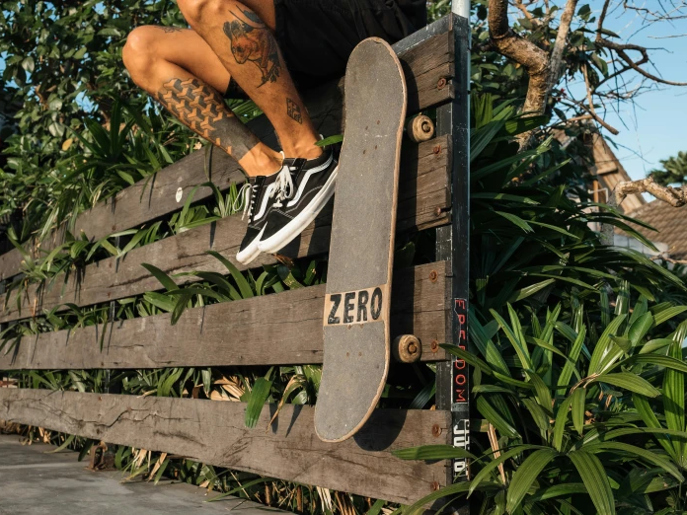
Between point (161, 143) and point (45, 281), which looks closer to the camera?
point (161, 143)

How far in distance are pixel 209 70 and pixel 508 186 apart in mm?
1101

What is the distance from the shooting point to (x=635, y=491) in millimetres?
1661

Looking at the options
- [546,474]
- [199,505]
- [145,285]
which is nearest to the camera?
[546,474]

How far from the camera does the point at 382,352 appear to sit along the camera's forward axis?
185 cm

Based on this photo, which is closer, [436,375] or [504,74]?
[436,375]

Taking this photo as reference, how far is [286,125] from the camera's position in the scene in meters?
2.31

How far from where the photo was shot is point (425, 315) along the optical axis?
1.91 m

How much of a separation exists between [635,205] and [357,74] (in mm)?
28090

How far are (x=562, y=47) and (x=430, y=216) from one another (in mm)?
2125

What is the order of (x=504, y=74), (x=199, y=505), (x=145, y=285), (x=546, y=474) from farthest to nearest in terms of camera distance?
(x=504, y=74) → (x=145, y=285) → (x=199, y=505) → (x=546, y=474)

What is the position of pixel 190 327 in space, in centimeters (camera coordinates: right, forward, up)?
(-60, 299, -27)

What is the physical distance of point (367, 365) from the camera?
74.7 inches

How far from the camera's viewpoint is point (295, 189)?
221cm

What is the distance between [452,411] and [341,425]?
302mm

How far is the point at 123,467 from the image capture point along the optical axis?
3.58 metres

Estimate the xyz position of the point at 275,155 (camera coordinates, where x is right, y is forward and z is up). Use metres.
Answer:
(-0.22, 2.49, 0.33)

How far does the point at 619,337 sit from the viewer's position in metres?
1.80

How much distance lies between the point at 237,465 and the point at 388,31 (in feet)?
4.98

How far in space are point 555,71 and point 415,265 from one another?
2.17 m

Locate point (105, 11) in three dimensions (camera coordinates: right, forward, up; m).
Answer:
(-1.53, 4.92, 1.58)

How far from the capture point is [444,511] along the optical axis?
70.2 inches
